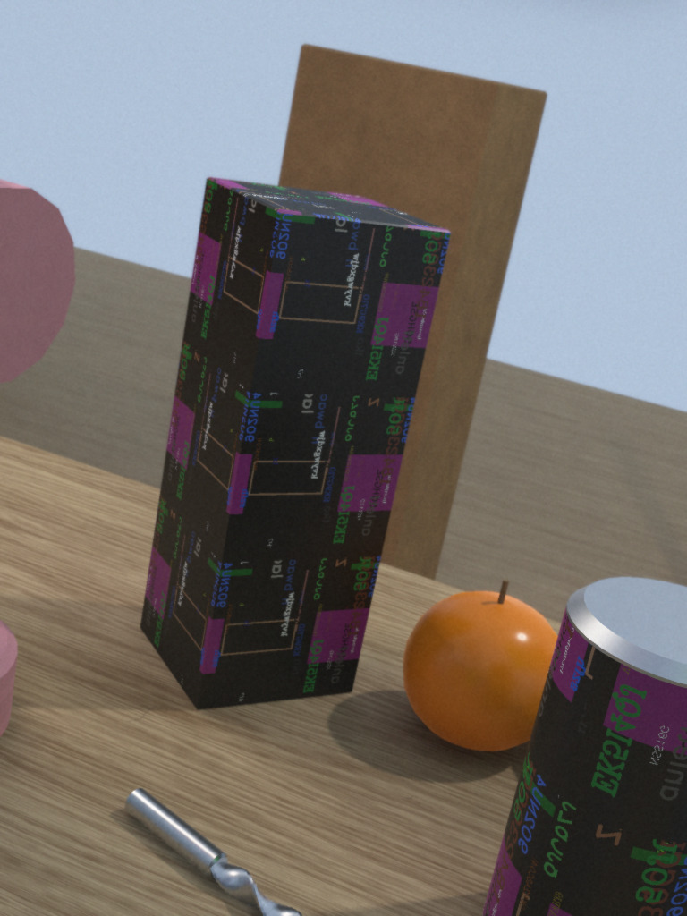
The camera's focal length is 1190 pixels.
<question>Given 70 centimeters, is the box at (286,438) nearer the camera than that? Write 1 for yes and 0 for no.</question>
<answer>1</answer>
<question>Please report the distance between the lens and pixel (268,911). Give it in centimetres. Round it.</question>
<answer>37 centimeters</answer>
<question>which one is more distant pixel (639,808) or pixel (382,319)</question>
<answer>pixel (382,319)</answer>
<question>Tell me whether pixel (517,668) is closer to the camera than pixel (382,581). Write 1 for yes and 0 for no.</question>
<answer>1</answer>
